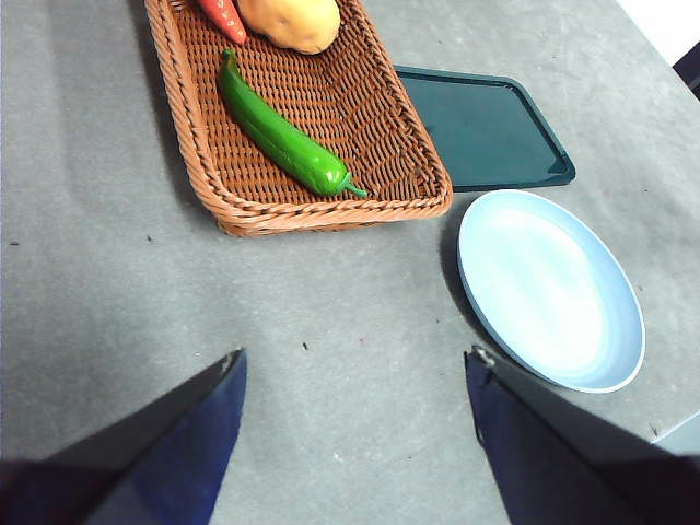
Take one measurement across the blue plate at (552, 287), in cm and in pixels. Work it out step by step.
Actual size ≈ 20.2 cm
Edge pixels: (470, 203), (629, 382)
Size in the image = √((629 − 470)² + (382 − 203)²) = 239 px
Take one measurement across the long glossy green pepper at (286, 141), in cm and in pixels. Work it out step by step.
Actual size ≈ 14.0 cm
Edge pixels: (219, 72), (339, 194)
Size in the image = √((339 − 219)² + (194 − 72)²) = 171 px
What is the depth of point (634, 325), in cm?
47.0
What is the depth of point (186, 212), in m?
0.35
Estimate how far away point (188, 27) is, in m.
0.42
